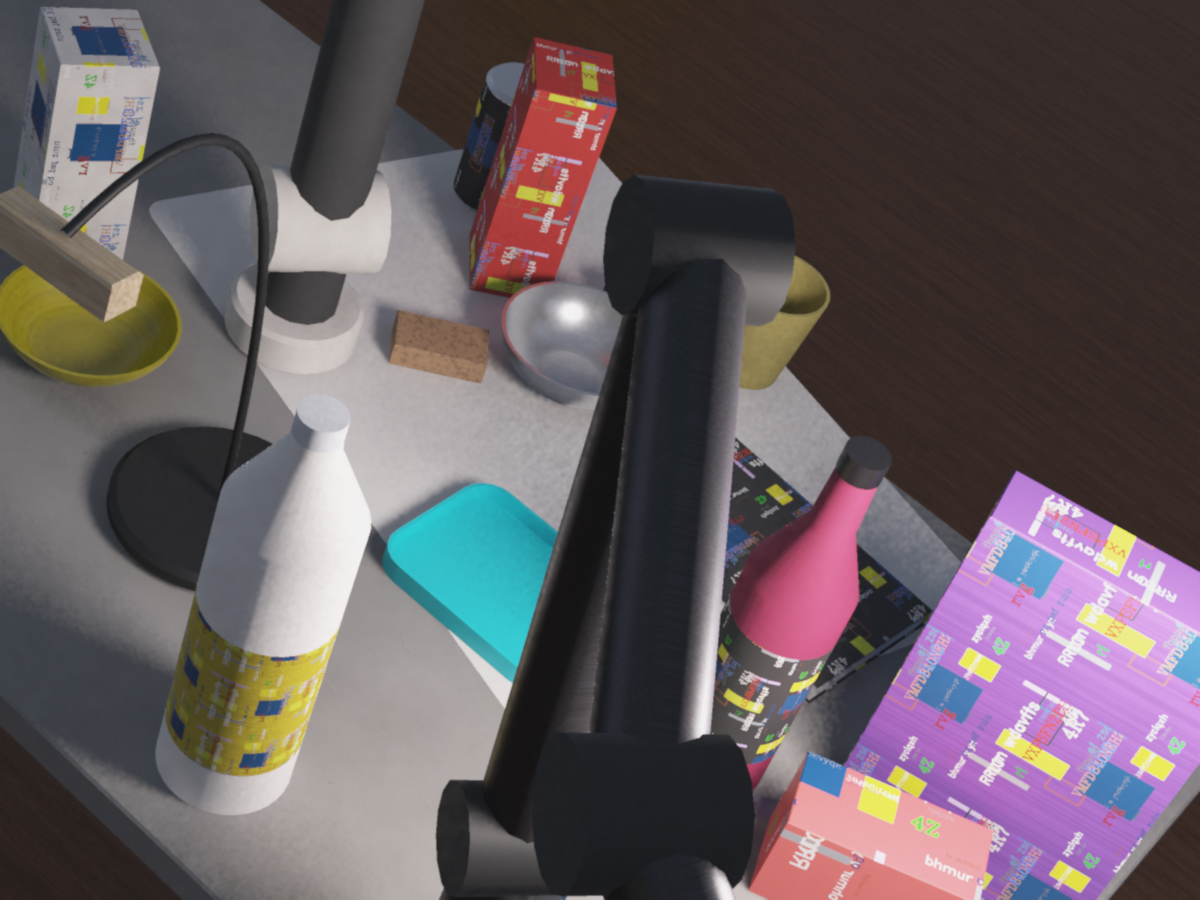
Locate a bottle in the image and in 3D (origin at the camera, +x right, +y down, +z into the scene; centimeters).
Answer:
(792,609), at (12.1, 10.0, 140.5)

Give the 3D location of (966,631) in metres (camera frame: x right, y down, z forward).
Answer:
(0.233, 0.115, 1.417)

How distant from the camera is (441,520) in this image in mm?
1640

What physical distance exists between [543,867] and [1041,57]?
135.43 inches

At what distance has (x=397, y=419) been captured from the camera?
1.709 metres

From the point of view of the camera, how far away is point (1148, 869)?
2715 millimetres

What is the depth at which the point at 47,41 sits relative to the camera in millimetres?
1609

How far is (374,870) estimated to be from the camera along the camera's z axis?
1.404 metres

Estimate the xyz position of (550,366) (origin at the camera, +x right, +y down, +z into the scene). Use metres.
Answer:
(-0.040, -0.067, 1.801)

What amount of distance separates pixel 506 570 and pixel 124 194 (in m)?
0.409

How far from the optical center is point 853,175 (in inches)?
143.17

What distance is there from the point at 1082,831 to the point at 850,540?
26.0 cm

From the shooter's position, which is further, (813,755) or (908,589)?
(908,589)

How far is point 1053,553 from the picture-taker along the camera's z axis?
1.356m

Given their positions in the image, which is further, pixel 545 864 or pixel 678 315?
pixel 678 315

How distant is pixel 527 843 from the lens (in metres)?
1.217

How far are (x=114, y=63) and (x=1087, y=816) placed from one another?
85.5cm

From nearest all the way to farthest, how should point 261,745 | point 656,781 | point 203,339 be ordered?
1. point 656,781
2. point 261,745
3. point 203,339
